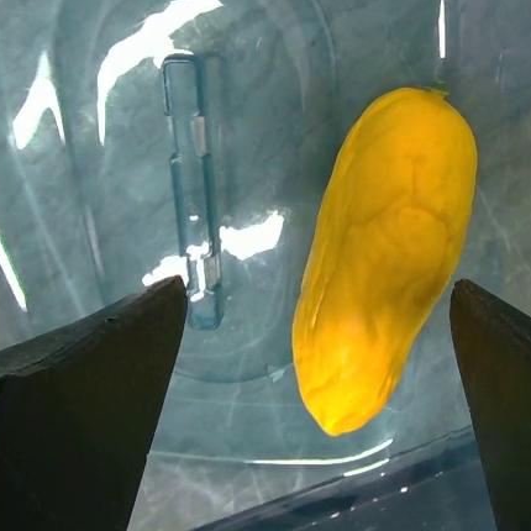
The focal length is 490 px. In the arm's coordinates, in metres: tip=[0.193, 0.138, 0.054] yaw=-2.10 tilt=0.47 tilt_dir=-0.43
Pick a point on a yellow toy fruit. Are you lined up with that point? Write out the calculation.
Yellow toy fruit: at (398, 203)
Going straight down, the gripper lands at: (317, 278)
Gap right in the image ≈ 0.024 m
Gap up in the image ≈ 0.028 m
Image right, in the arm's axes = (cos(yaw), sin(yaw)) = (cos(-2.10), sin(-2.10)) = (-0.505, -0.863)
Image up, in the arm's axes = (-sin(yaw), cos(yaw)) = (0.863, -0.505)
Move = gap right * image right + gap up * image up = 0.024 * (-0.505, -0.863) + 0.028 * (0.863, -0.505) = (0.012, -0.035) m
New position = tip + move = (0.193, 0.138) + (0.012, -0.035) = (0.205, 0.103) m
Length of the move = sqrt(0.012^2 + (-0.035)^2) = 0.037 m
Lined up (within 0.02 m)? 0.037 >= 0.02, so no
